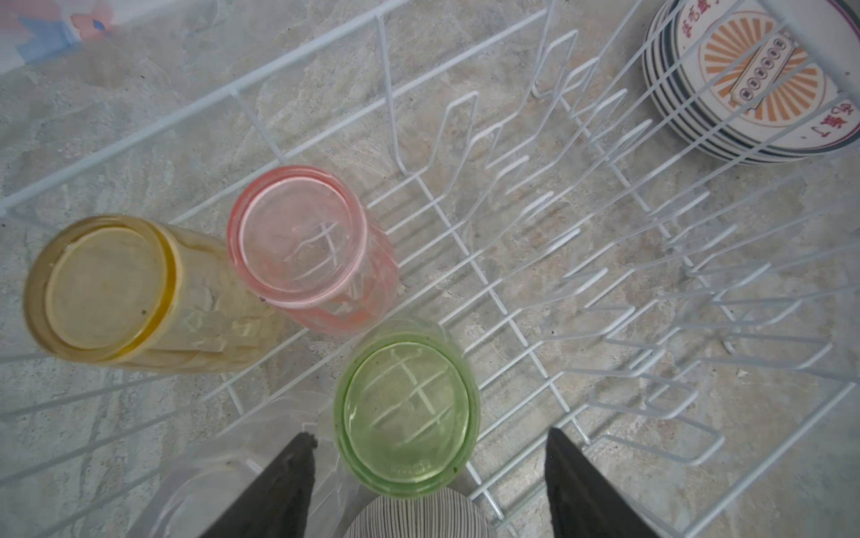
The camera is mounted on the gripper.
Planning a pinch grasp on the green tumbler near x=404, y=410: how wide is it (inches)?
2.4
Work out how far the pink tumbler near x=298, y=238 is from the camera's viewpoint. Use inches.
5.5
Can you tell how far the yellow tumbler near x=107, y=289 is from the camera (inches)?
5.2
